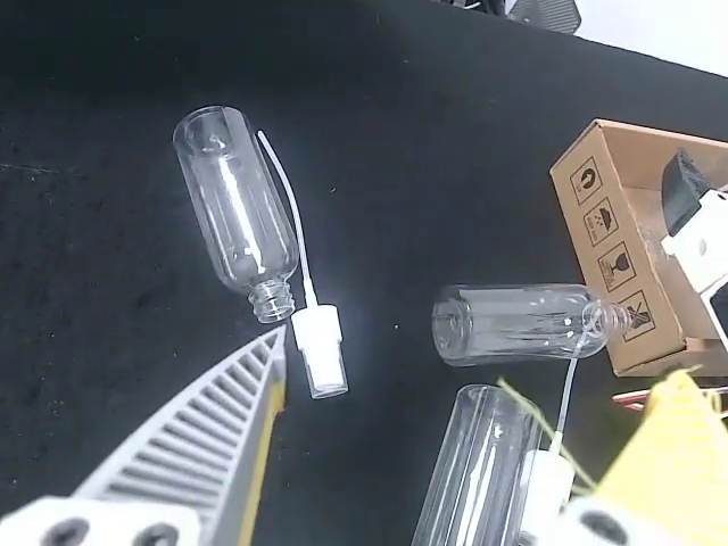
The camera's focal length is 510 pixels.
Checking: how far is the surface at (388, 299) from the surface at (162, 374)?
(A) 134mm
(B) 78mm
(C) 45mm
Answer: (A)
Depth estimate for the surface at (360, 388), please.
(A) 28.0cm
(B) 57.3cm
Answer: (A)
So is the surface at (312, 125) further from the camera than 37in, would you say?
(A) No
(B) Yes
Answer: (A)
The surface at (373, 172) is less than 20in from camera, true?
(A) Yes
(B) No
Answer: (A)
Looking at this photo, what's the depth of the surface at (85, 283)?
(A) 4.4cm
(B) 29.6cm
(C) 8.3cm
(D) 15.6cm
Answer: (B)
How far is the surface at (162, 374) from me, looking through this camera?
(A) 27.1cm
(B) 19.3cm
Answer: (A)
